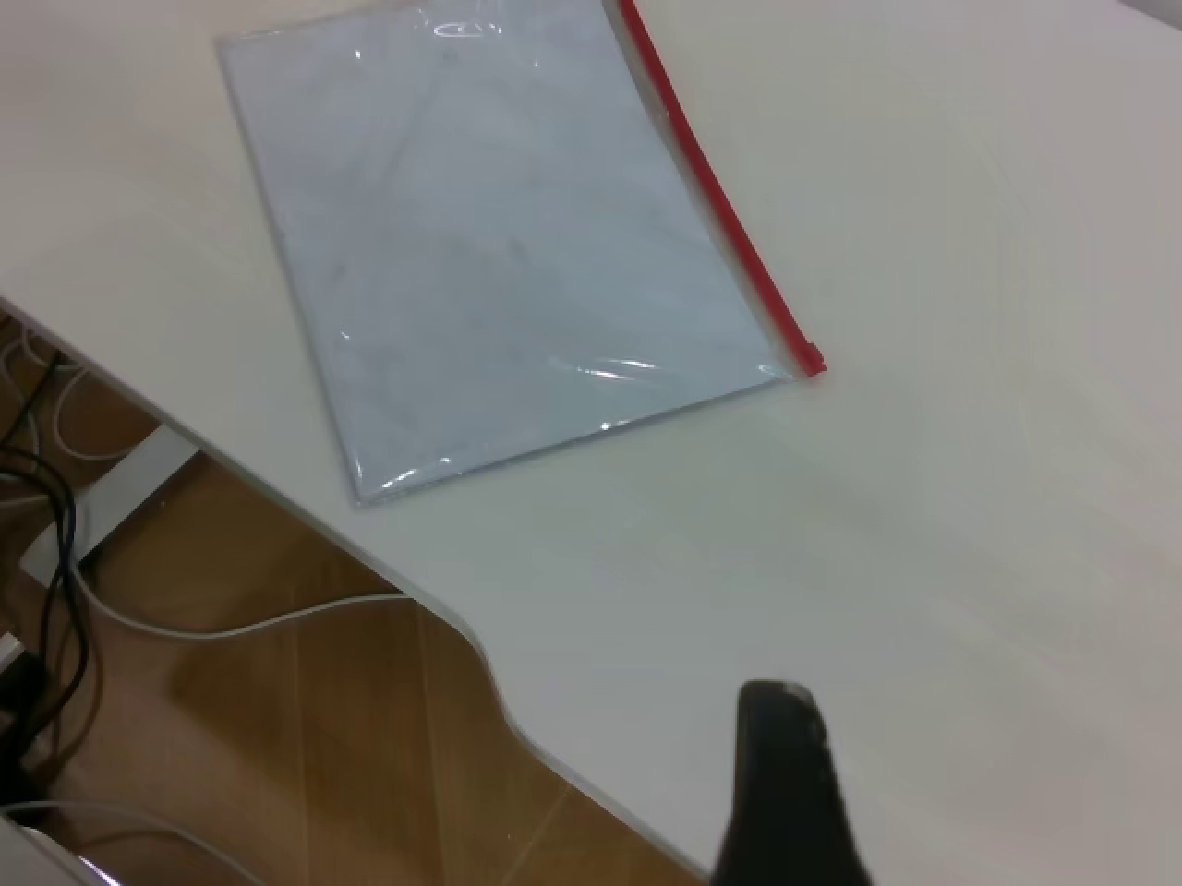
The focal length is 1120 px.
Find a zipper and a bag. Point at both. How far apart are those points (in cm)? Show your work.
Zipper: pixel (721, 213), depth ~ 60.8 cm
Bag: pixel (497, 239), depth ~ 59.4 cm
Difference across the image ~ 12.1 cm
Depth difference = 60.8 - 59.4 = 1.4 cm
Distance = sqrt(difference across the image**2 + depth difference**2) = sqrt(12.1**2 + 1.4**2) = 12.2 cm
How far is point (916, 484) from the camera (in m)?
0.534
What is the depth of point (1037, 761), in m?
0.473
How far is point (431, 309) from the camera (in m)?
0.570
